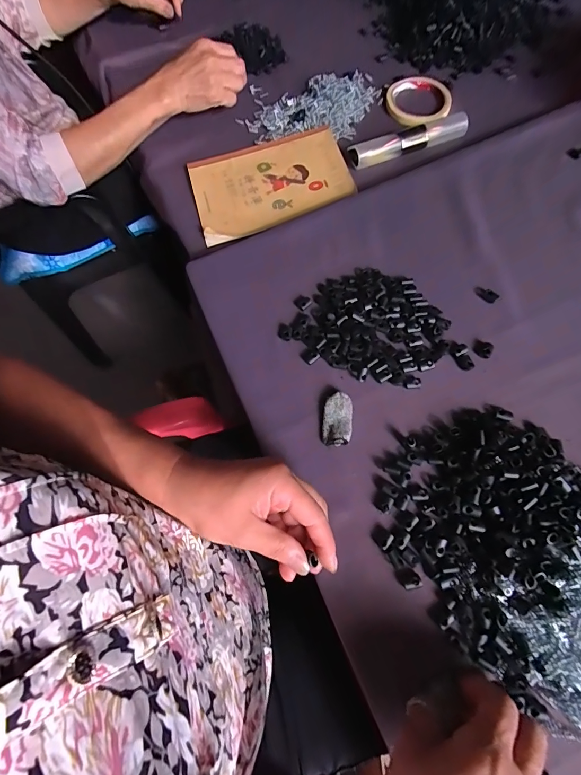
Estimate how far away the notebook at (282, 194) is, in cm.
50.2
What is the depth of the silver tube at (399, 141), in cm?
49.8
